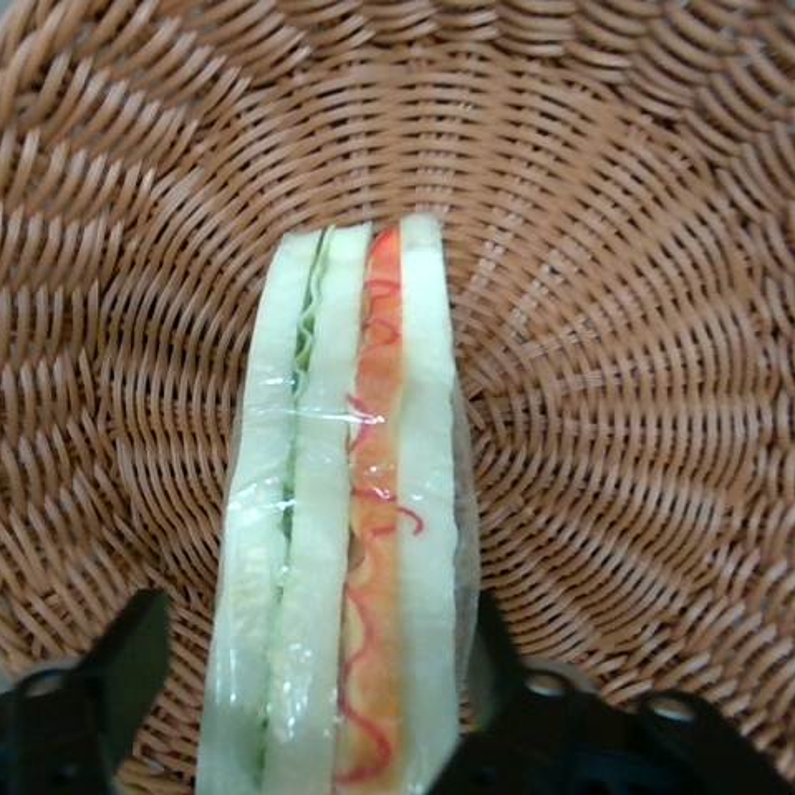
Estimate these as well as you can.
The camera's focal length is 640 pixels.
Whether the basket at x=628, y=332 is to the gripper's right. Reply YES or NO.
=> YES.
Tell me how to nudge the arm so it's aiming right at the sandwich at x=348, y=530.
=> Move 0.008 m to the right and 0.031 m up to align with the sandwich at x=348, y=530.
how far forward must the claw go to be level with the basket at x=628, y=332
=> That'd be 0.042 m.
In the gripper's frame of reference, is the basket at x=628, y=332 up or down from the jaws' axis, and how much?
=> About 0.069 m up.
